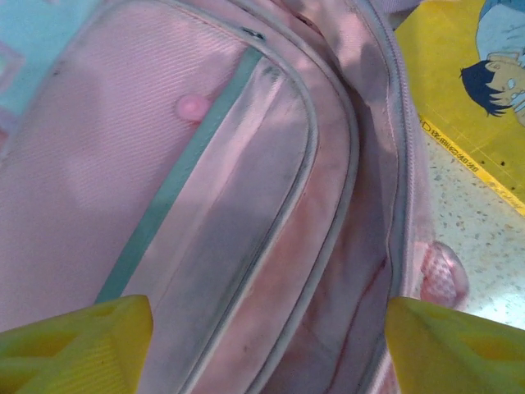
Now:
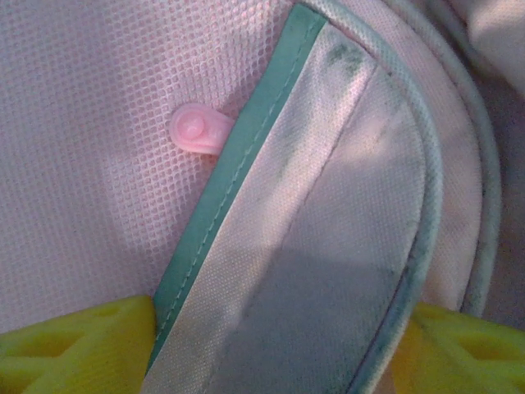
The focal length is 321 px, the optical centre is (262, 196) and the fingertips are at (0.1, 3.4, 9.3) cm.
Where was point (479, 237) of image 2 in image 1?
[347, 172]
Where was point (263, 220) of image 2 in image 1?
[224, 153]
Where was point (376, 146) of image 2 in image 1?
[285, 116]
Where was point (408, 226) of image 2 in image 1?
[298, 154]
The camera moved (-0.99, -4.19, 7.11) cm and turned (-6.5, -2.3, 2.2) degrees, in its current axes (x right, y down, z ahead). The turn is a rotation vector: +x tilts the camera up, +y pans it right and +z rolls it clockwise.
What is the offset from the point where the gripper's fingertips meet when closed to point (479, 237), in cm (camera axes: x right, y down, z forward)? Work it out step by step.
Match in image 1: (347, 172)
Lens distortion: small
With the camera's turn undone = (347, 172) rotated by (6.5, 2.3, -2.2) degrees = (361, 131)
Shift in x = 361 - 479 = -118 px
Pixels from centre = 361 - 262 = 99 px
Depth = (focal length * move right - pixels from centre * move ahead) / shift = (321 * (-0.99) - 99 * 7.11) / (-118) = (-317.79 - 703.89) / (-118) = -1021.68 / (-118) = 8.7 cm
Right of the camera = (x - centre x) * depth / focal length = (479 - 262) * 8.7 / 321 = 5.9 cm
Down from the camera = (y - centre y) * depth / focal length = (237 - 196) * 8.7 / 321 = 1.1 cm
Offset = (right, down, depth) - fingertips = (5.9, 1.1, 8.7) - (0.1, 3.4, 9.3) = (5.8, -2.3, -0.6) cm
If I closed now, would that point be between the fingertips? no
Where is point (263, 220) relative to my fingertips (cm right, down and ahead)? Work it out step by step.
Match in image 1: (224, 153)
Lens distortion: small
With the camera's turn undone = (224, 153) rotated by (6.5, 2.3, -2.2) degrees = (234, 117)
Shift in y = 117 - 220 = -103 px
Pixels from centre = 117 - 196 = -79 px
Depth = (focal length * move down - pixels from centre * move ahead) / shift = (321 * (-4.19) - (-79) * 7.11) / (-103) = (-1344.99 - (-561.69)) / (-103) = -783.3 / (-103) = 7.6 cm
Right of the camera = (x - centre x) * depth / focal length = (263 - 262) * 7.6 / 321 = 0.0 cm
Down from the camera = (y - centre y) * depth / focal length = (220 - 196) * 7.6 / 321 = 0.6 cm
Offset = (right, down, depth) - fingertips = (0.0, 0.6, 7.6) - (0.1, 3.4, 9.3) = (-0.1, -2.8, -1.7) cm
If I closed now, would that point be between the fingertips? no
